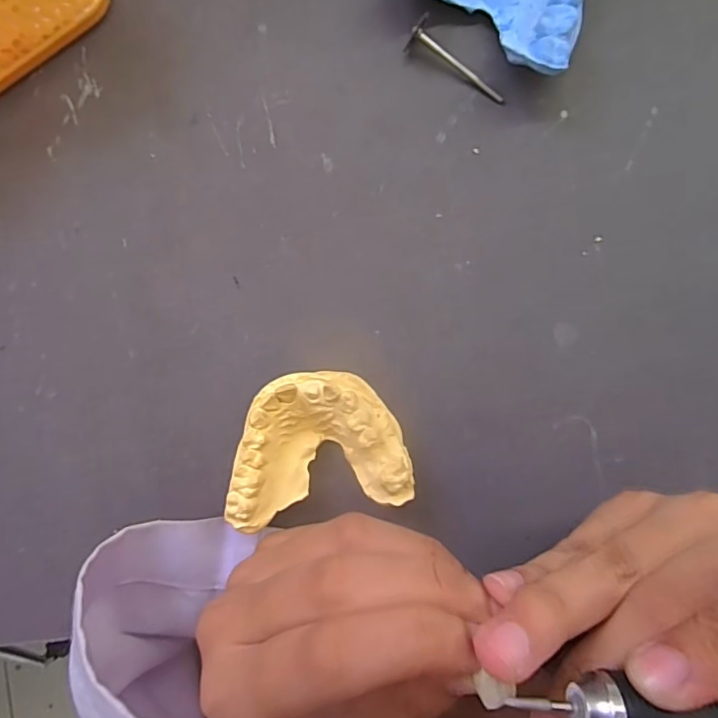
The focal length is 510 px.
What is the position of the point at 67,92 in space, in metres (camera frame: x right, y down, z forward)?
(-0.126, -0.115, 0.210)

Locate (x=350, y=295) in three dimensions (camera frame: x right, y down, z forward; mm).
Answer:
(-4, -26, 208)

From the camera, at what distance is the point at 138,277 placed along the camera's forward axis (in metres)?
0.214

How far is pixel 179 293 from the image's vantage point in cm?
21.3

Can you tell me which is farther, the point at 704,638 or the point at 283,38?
the point at 283,38

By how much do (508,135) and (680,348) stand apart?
10.7 cm

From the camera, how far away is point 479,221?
20.2cm

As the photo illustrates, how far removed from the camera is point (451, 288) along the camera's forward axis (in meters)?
0.206

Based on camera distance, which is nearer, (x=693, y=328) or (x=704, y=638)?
(x=704, y=638)

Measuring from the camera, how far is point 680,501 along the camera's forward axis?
16.3 cm

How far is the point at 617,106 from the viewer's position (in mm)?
197

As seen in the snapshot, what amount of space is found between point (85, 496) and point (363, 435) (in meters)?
0.128

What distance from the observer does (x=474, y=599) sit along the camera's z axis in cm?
13.3

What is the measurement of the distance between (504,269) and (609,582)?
11.5cm

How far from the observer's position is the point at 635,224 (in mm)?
199

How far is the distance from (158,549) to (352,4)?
233 mm

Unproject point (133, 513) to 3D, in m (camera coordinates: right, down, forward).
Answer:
(-0.096, 0.065, 0.215)

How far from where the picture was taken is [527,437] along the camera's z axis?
206 millimetres

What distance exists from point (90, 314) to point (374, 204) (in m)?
0.130

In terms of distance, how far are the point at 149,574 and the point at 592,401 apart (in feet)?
0.619

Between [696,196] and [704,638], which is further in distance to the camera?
[696,196]
